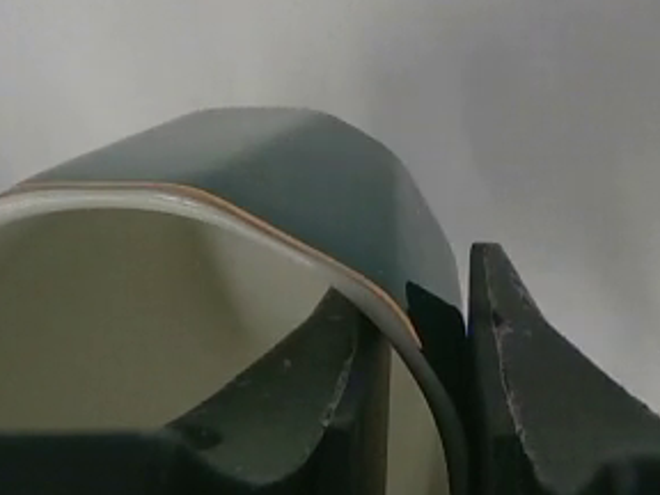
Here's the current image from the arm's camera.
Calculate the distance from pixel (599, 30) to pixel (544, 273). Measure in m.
0.065 m
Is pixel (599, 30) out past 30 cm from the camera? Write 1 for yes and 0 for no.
0
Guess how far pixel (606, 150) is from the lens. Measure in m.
0.217 m
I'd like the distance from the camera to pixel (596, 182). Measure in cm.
22.0 cm
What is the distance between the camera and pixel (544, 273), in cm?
23.3 cm
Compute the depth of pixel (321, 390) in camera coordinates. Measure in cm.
8.9 cm
